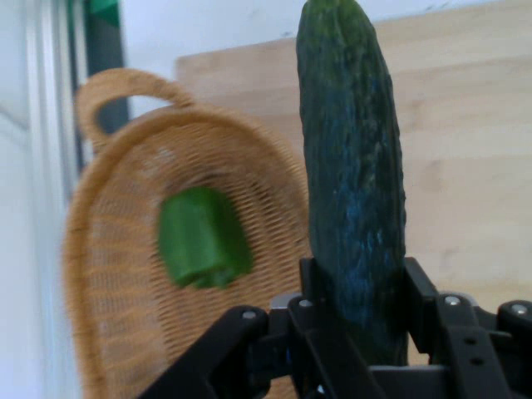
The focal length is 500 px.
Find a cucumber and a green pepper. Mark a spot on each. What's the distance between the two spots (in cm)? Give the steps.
Cucumber: pixel (353, 167), depth ≈ 15.2 cm
Green pepper: pixel (202, 236), depth ≈ 39.5 cm
Difference across the image ≈ 8.6 cm
Depth difference = 39.5 - 15.2 = 24.3 cm
Distance = √(difference across the image² + depth difference²) = √(8.6² + 24.3²) = 25.8 cm
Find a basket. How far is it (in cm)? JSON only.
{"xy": [109, 273], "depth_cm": 48.8}
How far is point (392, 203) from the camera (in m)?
0.155
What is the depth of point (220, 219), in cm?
41.1
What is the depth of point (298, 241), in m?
0.423
